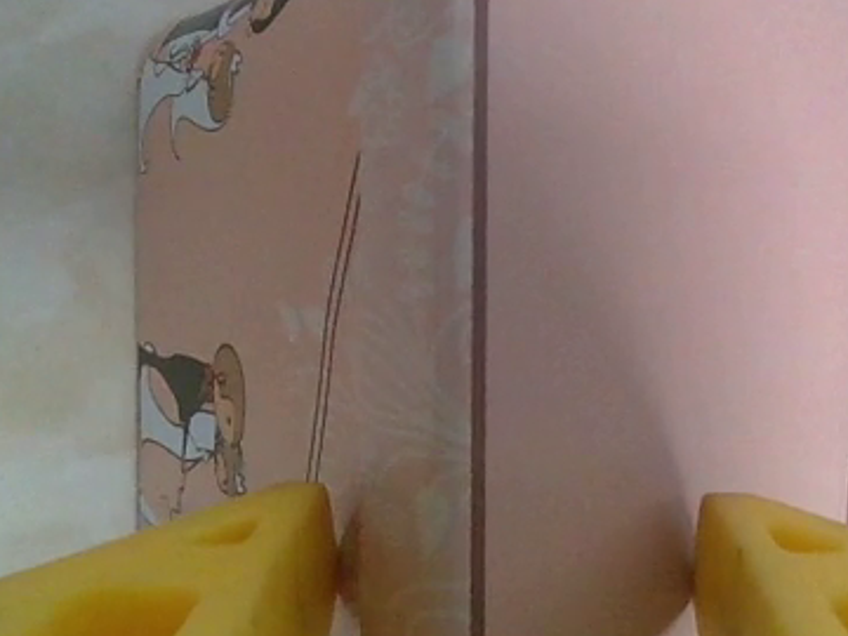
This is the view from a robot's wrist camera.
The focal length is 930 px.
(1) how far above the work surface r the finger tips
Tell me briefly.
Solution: The drop is 7.5 centimetres.
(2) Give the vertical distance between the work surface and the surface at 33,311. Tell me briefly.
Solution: Its height is 0.0 centimetres.
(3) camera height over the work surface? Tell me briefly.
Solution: The camera is at 14.6 centimetres.
